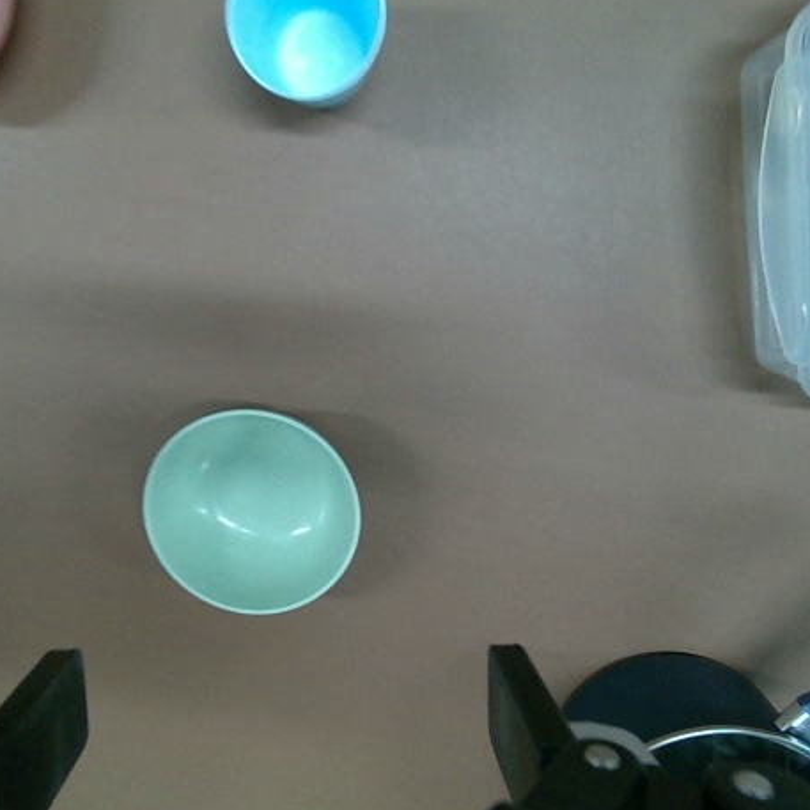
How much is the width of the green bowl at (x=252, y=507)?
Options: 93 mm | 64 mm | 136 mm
136 mm
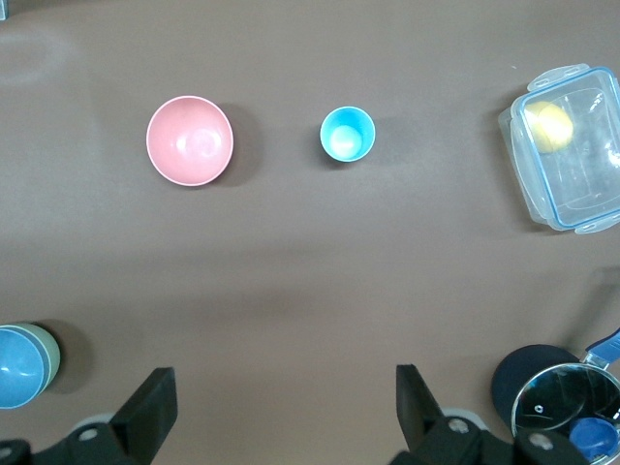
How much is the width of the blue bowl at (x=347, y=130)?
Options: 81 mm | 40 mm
81 mm
